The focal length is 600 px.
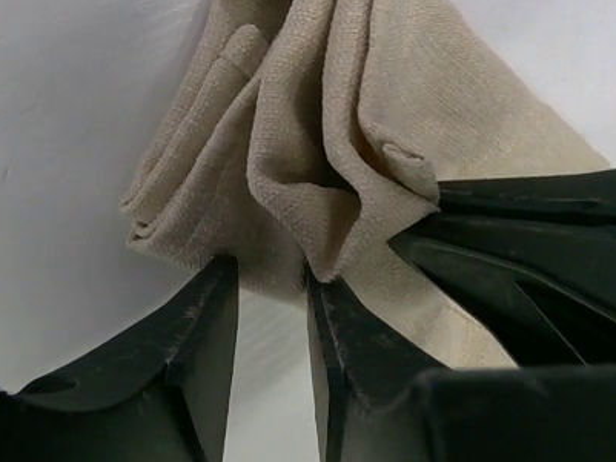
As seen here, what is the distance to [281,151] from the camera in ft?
0.397

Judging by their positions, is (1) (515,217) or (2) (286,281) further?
(2) (286,281)

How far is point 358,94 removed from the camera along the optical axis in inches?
4.65

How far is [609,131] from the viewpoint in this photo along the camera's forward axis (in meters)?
0.256

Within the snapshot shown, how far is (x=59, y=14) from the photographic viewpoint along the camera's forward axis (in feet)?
0.402

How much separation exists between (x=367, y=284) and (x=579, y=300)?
61 millimetres

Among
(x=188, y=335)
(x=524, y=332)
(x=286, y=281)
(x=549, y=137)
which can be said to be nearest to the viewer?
(x=188, y=335)

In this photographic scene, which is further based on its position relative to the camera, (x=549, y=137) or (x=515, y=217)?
(x=549, y=137)

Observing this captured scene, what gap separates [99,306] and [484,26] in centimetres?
14.6

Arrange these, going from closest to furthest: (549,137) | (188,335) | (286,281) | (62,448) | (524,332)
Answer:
(62,448)
(188,335)
(524,332)
(286,281)
(549,137)

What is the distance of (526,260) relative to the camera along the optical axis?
0.100 m

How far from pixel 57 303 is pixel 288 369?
79 mm

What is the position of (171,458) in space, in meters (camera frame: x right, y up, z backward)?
(-0.017, -0.028, -0.074)

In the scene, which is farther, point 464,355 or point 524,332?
point 464,355

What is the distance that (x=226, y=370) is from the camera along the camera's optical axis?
0.423 ft

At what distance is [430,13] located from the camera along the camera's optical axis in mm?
149

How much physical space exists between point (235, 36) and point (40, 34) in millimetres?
41

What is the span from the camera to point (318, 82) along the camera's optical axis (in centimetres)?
12.3

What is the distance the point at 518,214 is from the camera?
0.108 metres

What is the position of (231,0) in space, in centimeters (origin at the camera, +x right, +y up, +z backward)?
(-1.8, 5.3, -13.5)

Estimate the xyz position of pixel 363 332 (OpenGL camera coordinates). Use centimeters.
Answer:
(0.9, -1.6, -9.6)

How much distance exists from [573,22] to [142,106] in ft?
0.542

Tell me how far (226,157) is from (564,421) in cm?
10.7
